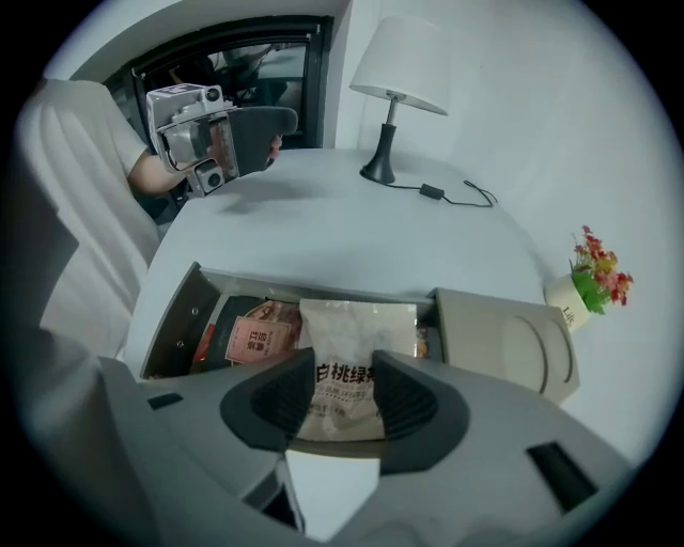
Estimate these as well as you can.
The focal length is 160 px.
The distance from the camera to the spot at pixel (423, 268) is 21.5cm.
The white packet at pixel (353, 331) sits 10.5cm from the camera.
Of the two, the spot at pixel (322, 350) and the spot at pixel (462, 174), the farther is the spot at pixel (462, 174).
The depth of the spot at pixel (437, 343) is 10.1cm.
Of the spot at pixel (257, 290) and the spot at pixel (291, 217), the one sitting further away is the spot at pixel (291, 217).
